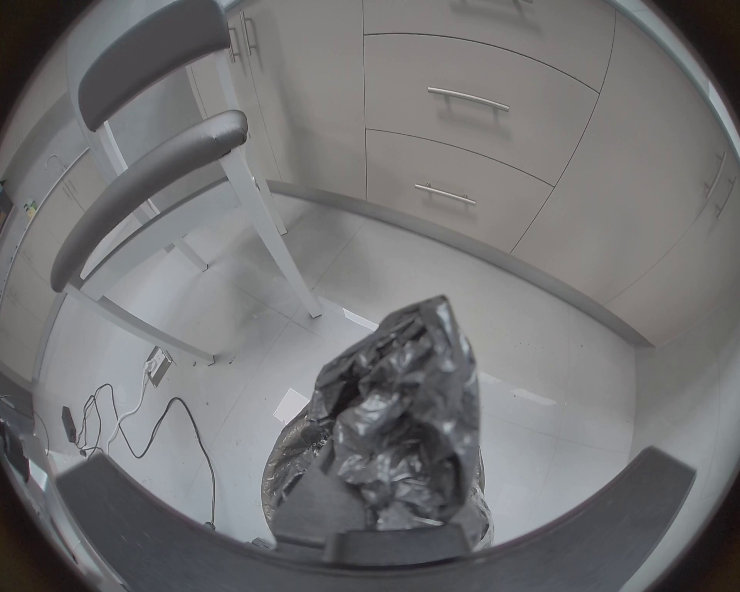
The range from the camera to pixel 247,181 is 0.20 m.
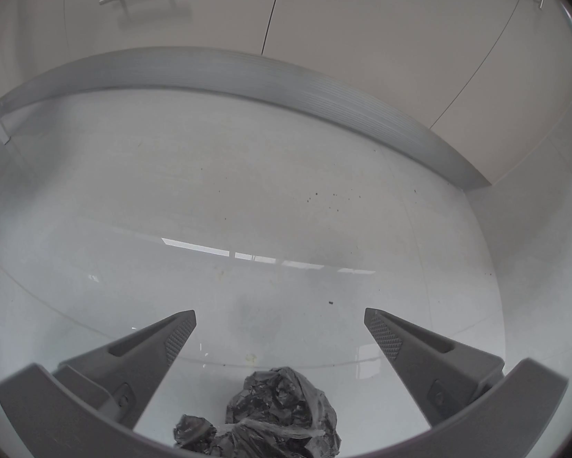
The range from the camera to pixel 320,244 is 0.22 m.
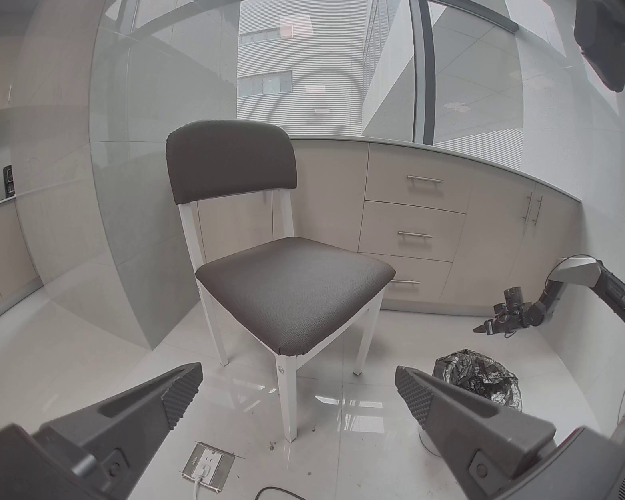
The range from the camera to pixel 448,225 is 0.80 m.
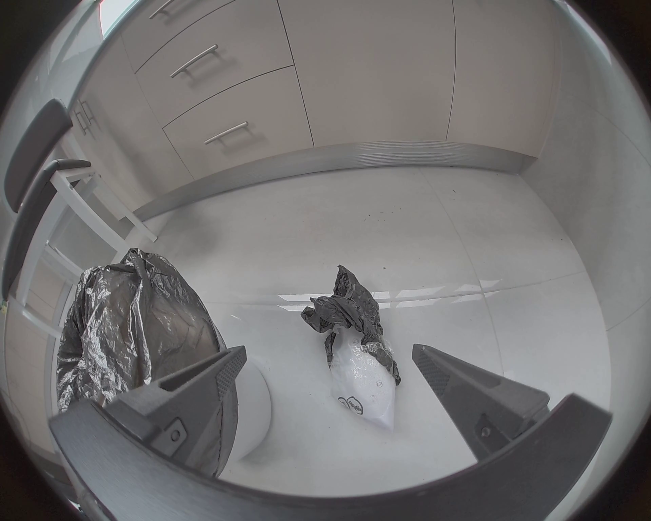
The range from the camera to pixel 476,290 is 0.26 m.
